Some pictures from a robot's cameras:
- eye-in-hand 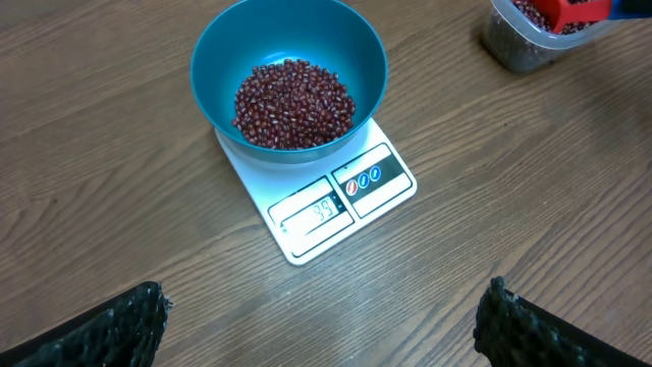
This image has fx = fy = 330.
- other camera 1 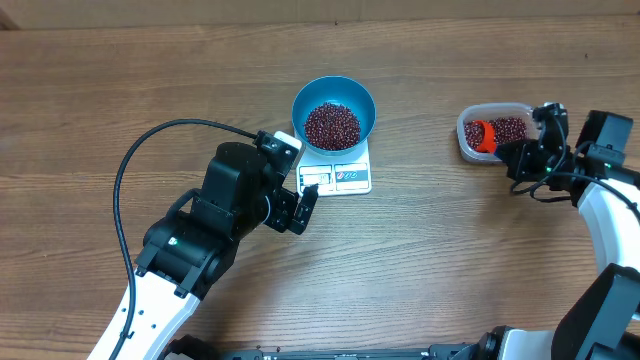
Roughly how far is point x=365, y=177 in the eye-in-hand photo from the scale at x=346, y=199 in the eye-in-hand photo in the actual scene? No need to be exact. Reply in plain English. Straight-line distance, point x=365, y=177 in the eye-in-hand photo to the scale at x=346, y=199 in the eye-in-hand photo: 0.03m.
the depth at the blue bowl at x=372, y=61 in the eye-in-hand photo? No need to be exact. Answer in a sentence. As far as I can tell, the blue bowl at x=372, y=61 in the eye-in-hand photo is 0.31m from the camera.
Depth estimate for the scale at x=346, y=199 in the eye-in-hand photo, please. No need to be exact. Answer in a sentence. The scale at x=346, y=199 in the eye-in-hand photo sits 0.33m from the camera.
